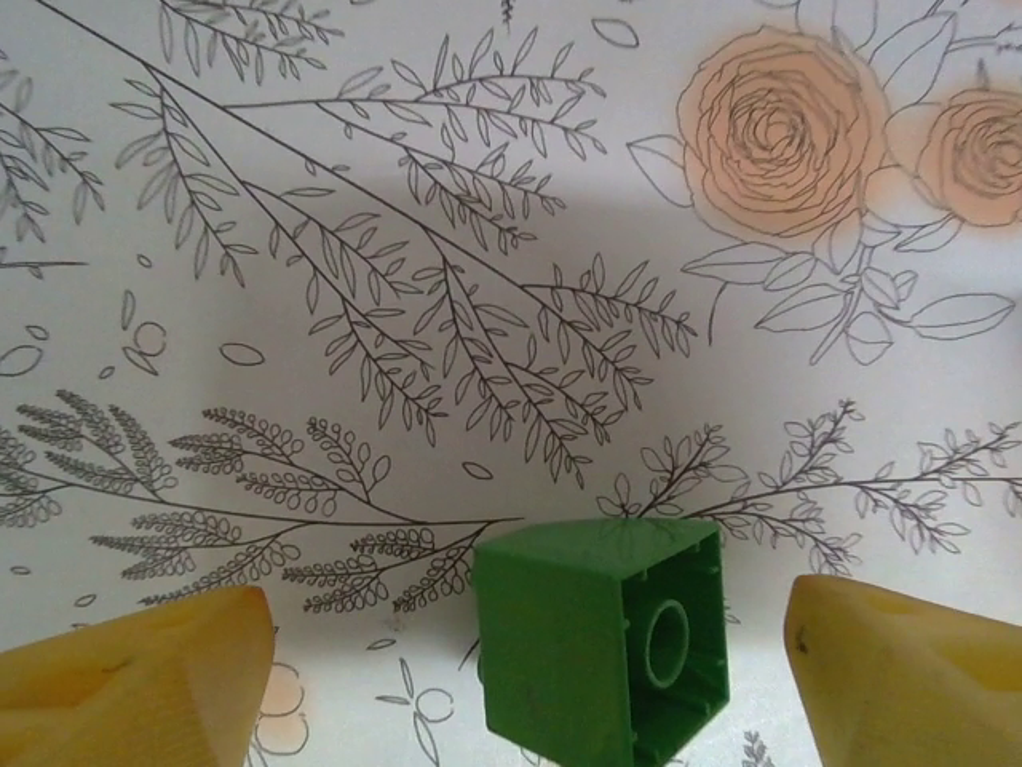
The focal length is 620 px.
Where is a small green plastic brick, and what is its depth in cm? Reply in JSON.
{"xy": [604, 651], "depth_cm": 8.7}
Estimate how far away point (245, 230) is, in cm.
11.2
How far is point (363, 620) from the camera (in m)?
0.114
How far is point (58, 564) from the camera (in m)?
0.111
